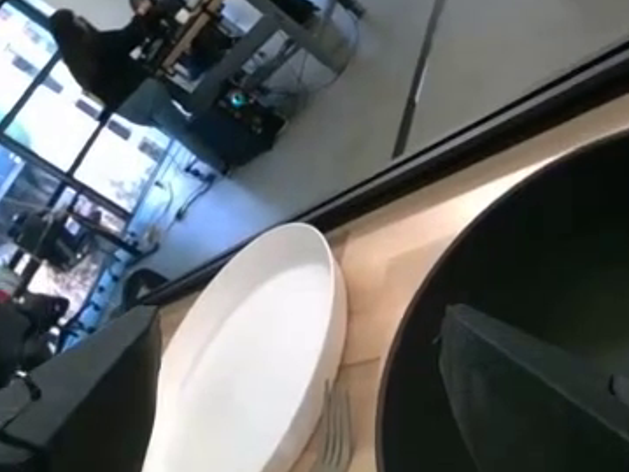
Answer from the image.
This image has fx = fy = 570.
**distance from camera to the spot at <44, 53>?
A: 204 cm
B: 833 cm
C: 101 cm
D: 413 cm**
D

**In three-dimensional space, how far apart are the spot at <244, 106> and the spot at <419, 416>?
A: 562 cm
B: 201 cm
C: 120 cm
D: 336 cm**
D

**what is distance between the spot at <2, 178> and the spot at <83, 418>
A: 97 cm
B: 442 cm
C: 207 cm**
B

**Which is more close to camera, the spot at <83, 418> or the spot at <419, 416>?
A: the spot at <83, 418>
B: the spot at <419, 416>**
A

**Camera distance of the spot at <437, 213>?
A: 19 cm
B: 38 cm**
B

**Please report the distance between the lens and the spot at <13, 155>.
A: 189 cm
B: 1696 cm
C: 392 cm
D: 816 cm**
C

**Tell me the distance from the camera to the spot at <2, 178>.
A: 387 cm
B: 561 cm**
A

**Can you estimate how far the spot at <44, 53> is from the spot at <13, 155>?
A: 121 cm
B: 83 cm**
B

